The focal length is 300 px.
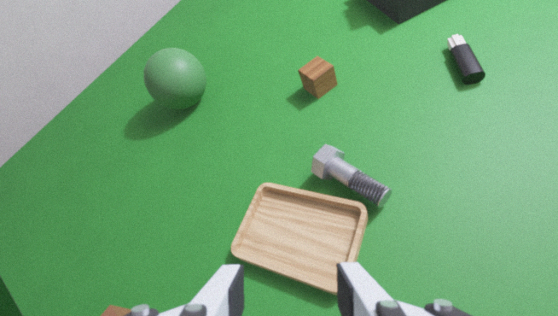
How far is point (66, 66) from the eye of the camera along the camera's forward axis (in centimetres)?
51.2

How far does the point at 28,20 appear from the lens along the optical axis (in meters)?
0.458

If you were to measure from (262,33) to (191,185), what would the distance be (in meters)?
0.232

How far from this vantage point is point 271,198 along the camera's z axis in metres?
0.250

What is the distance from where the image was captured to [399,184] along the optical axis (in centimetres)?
22.4

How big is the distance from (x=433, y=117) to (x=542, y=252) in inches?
4.70

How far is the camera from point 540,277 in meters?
0.166

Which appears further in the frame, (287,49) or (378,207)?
(287,49)

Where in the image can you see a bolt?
(348, 175)

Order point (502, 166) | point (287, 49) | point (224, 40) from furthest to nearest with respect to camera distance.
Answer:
point (224, 40), point (287, 49), point (502, 166)

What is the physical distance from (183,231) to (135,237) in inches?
2.03

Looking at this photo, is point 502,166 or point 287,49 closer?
point 502,166

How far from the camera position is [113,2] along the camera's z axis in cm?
53.8

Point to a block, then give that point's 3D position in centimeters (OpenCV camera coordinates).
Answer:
(317, 77), at (3.7, -7.6, 28.3)

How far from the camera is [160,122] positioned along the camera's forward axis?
36.5 cm

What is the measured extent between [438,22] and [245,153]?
9.41 inches

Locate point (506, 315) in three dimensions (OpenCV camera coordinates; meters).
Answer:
(0.126, 0.087, 0.161)

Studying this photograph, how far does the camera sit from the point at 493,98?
239mm

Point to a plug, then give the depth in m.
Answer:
[465, 61], 0.253 m

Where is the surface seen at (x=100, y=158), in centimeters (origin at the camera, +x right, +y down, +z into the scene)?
(-21.4, 0.1, 36.4)

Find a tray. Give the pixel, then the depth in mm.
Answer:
(300, 234), 224 mm

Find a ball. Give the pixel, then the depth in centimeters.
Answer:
(175,78), 31.4 centimeters
